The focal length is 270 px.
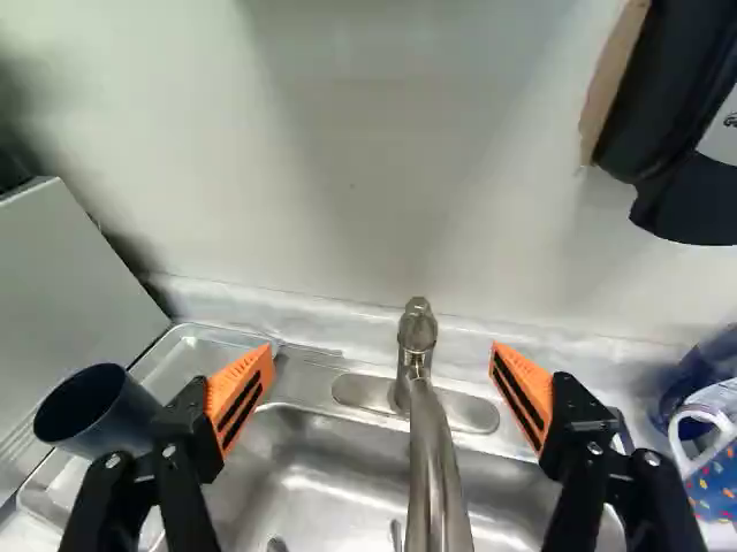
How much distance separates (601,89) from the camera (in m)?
0.229

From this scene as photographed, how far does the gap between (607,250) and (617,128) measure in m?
0.147

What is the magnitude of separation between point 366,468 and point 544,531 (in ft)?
0.984

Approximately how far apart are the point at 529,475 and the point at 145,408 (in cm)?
51.1

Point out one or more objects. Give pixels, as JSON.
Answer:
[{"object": "tray", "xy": [52, 482]}]

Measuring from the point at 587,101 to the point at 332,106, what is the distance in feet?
0.785

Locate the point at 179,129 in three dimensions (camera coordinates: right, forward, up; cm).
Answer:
(-25.0, 34.1, 19.9)

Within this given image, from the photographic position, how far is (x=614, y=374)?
1.334 feet

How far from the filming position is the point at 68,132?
0.379 metres

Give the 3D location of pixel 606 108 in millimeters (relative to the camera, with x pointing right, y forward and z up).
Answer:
(201, 237, 159)

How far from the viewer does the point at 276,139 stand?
0.322 m

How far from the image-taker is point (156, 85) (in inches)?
12.25

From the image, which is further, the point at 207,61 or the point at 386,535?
the point at 386,535

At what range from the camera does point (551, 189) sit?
11.48 inches

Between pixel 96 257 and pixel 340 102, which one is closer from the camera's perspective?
pixel 340 102

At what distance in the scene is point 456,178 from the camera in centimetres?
30.6

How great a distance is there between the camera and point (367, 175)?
32.6 centimetres
